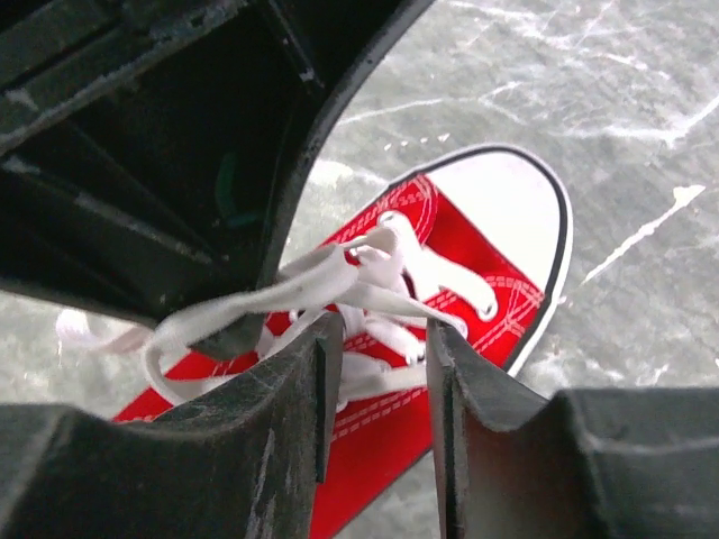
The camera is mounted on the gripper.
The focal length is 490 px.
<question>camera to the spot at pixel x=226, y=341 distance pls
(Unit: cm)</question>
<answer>12.2</answer>
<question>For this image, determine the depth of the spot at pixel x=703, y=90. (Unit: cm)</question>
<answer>27.8</answer>
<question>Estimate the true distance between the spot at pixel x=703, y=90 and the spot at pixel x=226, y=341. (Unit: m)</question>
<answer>0.315</answer>
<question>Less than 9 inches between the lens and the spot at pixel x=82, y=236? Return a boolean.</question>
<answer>true</answer>
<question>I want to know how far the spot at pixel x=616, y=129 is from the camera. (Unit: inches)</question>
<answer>10.3</answer>
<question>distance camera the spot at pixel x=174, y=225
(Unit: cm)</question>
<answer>9.2</answer>
